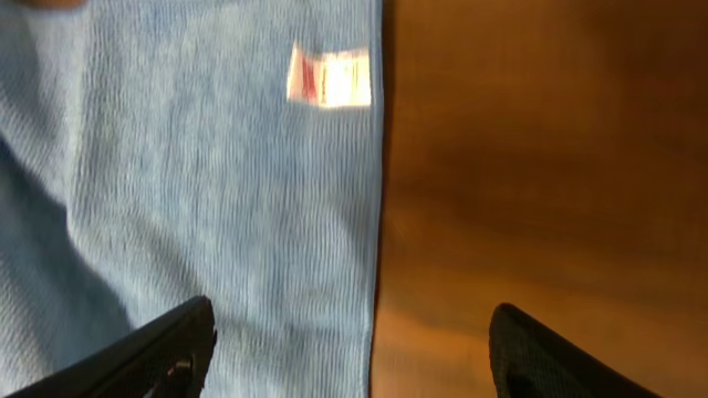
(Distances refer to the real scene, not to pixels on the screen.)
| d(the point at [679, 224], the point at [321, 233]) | 5.4 in |
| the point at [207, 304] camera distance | 3.7 in |
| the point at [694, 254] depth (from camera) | 5.2 in |
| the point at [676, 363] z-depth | 5.2 in |
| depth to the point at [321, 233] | 6.1 in |
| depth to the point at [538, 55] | 5.7 in |
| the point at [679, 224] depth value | 5.2 in |
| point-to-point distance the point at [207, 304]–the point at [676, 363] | 6.5 in |
